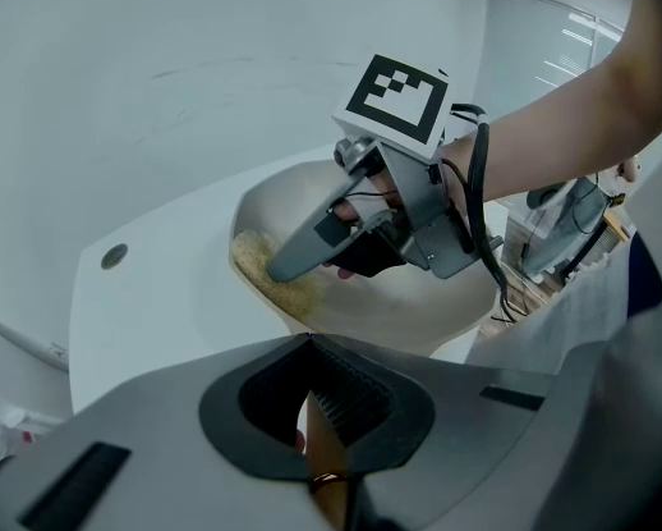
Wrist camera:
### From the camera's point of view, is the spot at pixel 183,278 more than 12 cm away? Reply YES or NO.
YES.

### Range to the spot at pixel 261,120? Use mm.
The depth is 566 mm.

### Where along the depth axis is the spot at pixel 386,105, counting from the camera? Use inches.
About 3.5 in.

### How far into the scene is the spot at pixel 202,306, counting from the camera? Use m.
Roughly 0.225 m.

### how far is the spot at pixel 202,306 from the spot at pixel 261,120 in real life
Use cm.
roughly 68.7 cm

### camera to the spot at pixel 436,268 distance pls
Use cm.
It's 13.2 cm away.

